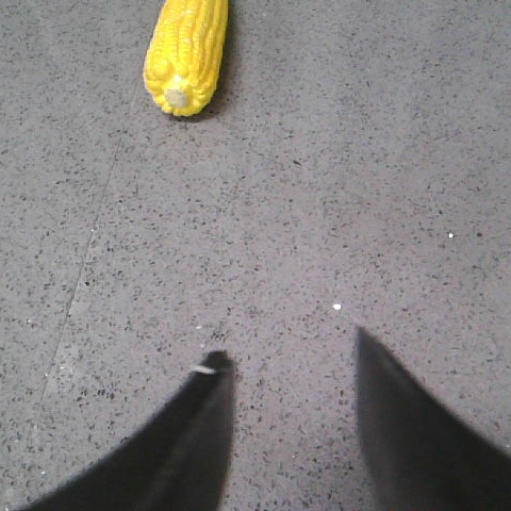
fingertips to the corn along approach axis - 10.9 inches.
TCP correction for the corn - 2.9 inches left, 2.8 inches up.
